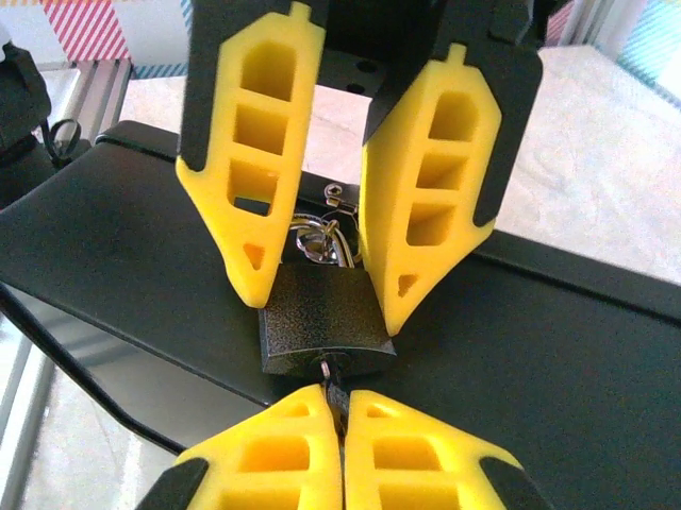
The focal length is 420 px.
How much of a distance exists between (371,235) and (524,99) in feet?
0.155

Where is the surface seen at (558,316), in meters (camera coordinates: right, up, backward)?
(0.066, -0.018, -0.123)

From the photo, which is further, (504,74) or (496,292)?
(496,292)

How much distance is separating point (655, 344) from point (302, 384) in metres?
0.101

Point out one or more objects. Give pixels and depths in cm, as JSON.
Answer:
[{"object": "padlock", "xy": [325, 327], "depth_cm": 9.7}, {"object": "key", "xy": [337, 400], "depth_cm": 8.4}]

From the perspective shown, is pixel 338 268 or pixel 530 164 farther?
pixel 530 164

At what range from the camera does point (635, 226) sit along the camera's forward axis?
0.396m

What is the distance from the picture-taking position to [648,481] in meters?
0.094

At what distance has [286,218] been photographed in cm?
9.3

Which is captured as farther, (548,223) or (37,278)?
(548,223)

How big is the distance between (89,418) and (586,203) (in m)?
0.467

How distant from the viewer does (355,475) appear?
0.059 meters

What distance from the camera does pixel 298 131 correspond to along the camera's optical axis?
3.46 inches

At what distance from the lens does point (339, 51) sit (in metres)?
0.121

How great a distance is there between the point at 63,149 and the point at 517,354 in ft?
1.616

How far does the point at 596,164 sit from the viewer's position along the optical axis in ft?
1.508

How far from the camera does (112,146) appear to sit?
16.9 cm

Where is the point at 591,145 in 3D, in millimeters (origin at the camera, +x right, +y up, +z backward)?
(298, 130, -483)
